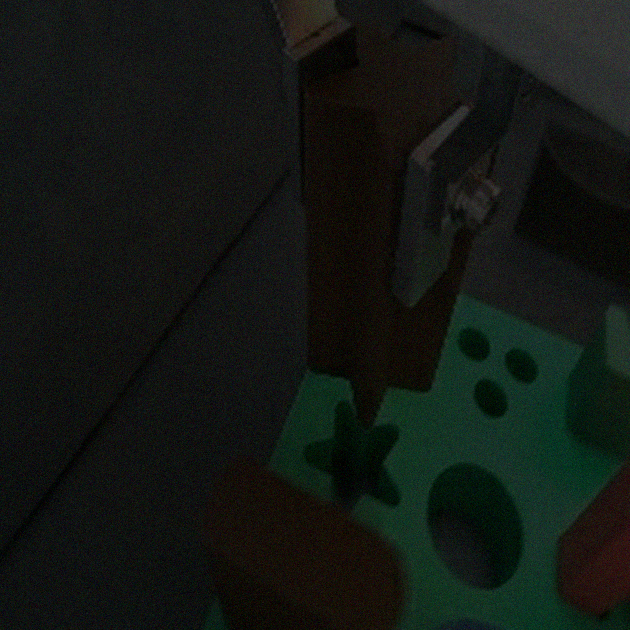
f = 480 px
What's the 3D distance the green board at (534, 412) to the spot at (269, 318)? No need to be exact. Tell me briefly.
About 8 in, straight-line.

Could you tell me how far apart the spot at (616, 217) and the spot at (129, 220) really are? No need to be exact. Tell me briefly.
15 in or so.

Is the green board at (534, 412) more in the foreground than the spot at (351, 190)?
No.

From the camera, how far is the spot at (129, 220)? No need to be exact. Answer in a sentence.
That's 14 in.

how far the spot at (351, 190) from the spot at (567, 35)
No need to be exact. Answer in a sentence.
The distance is about 3 in.

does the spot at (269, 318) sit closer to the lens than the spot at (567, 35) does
No.

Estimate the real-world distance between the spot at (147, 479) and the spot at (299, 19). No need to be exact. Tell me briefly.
Close to 10 in.

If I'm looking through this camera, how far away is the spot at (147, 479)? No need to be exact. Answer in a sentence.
That's 12 in.

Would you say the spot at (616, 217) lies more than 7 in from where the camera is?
Yes.

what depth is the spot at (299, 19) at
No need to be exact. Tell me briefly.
Roughly 5 in from the viewpoint.

